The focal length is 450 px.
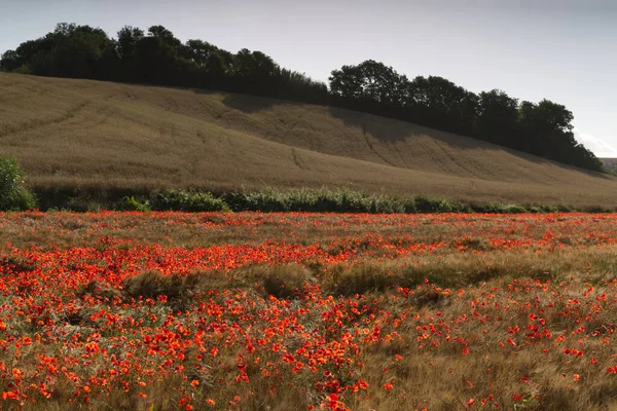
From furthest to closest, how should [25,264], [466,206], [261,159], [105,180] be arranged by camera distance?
[261,159] > [466,206] > [105,180] > [25,264]

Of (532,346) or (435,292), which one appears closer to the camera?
(532,346)

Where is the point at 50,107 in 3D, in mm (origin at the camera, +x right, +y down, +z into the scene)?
(-28180, -10743, 48844)

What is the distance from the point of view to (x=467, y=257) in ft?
35.6

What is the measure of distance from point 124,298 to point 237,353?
353 centimetres

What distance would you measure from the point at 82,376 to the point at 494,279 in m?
7.89

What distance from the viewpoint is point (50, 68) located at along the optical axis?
7850 centimetres

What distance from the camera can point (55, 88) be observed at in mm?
58562

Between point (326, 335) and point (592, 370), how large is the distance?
3.08 metres

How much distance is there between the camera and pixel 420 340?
5.61m

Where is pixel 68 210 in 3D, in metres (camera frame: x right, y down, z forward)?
(-13.11, 0.25, 24.38)

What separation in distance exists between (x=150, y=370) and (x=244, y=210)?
24608 millimetres

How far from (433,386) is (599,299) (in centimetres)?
447

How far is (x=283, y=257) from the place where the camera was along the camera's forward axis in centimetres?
1139

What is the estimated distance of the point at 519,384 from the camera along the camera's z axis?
446cm

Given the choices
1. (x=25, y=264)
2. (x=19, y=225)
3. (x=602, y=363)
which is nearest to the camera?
(x=602, y=363)

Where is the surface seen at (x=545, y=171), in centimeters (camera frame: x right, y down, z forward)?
(4041, -587, 7612)

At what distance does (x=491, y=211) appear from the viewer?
37.5m

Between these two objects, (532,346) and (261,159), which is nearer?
(532,346)

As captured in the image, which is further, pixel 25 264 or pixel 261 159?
pixel 261 159

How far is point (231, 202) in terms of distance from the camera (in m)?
29.2

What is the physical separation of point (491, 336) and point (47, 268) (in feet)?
27.8

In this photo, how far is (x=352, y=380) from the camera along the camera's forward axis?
4.57 m
